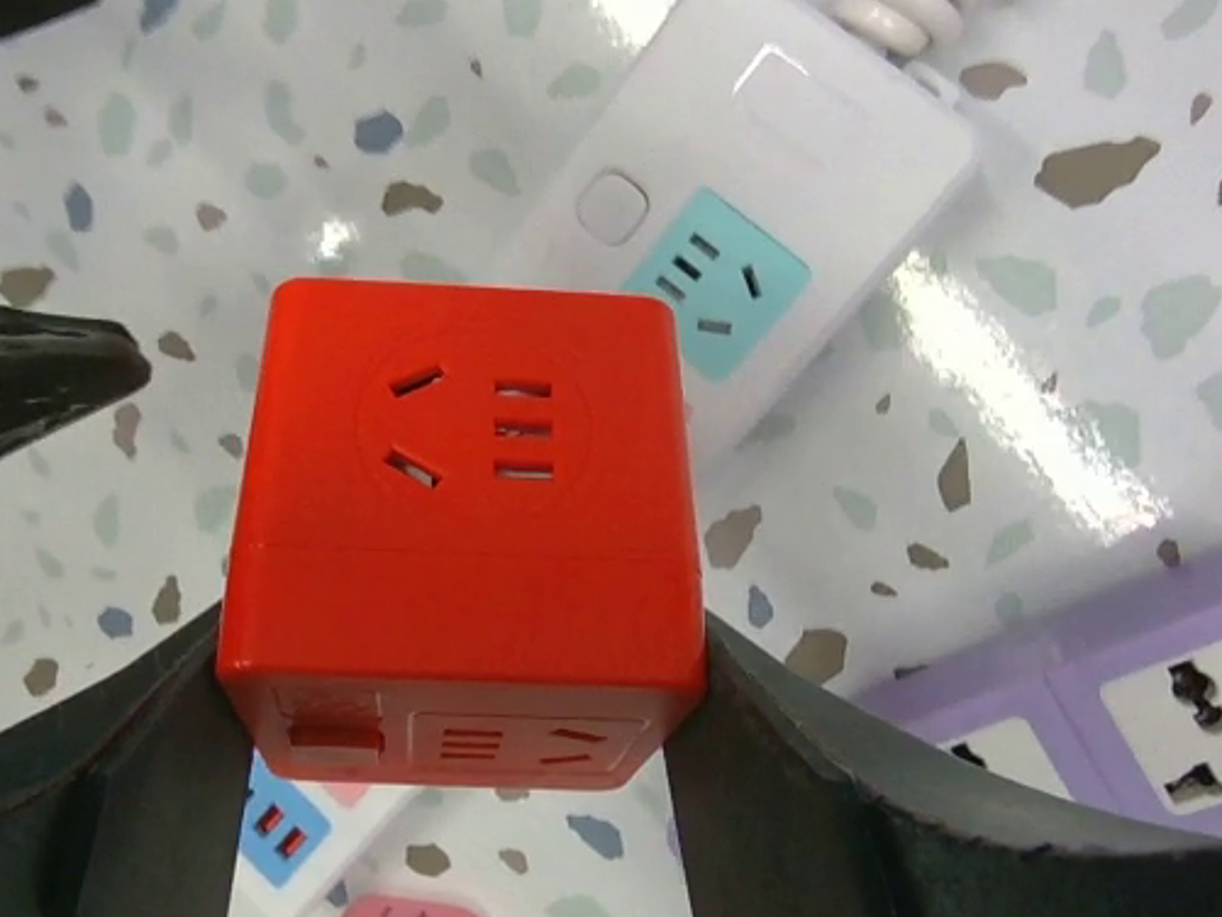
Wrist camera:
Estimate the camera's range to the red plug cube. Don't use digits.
Eleven centimetres

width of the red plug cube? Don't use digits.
Six centimetres

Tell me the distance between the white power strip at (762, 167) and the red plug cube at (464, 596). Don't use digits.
Fifteen centimetres

